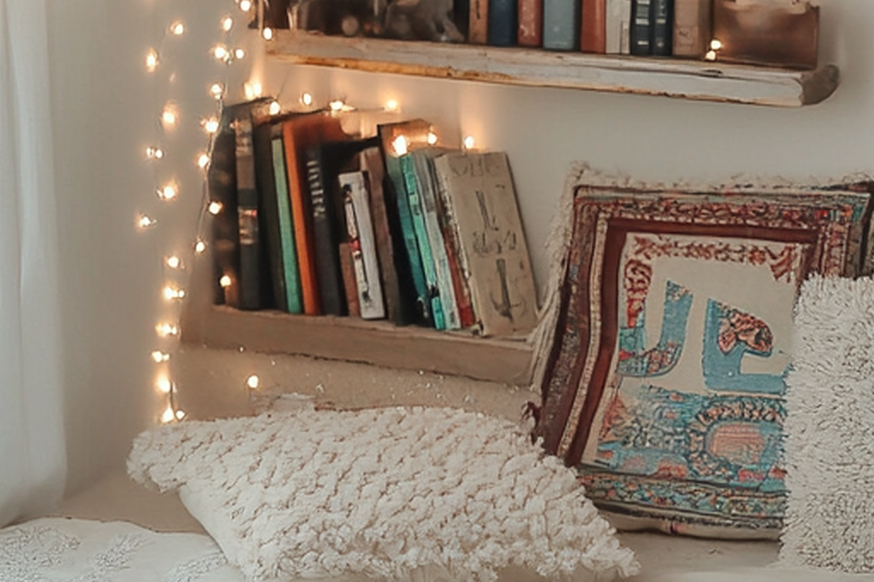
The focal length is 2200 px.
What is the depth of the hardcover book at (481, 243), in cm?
342.2
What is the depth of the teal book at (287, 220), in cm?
343.8
